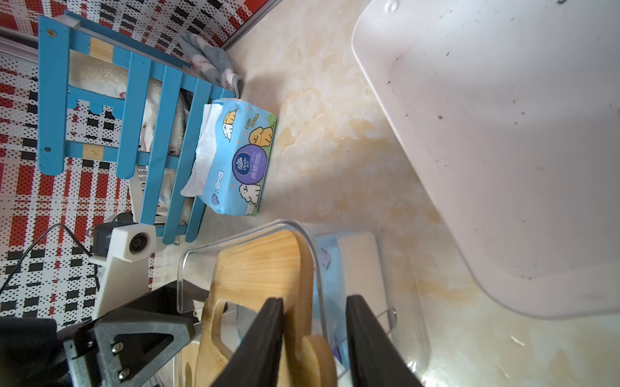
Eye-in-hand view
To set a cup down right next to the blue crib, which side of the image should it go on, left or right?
left
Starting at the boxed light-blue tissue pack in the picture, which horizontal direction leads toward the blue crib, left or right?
left
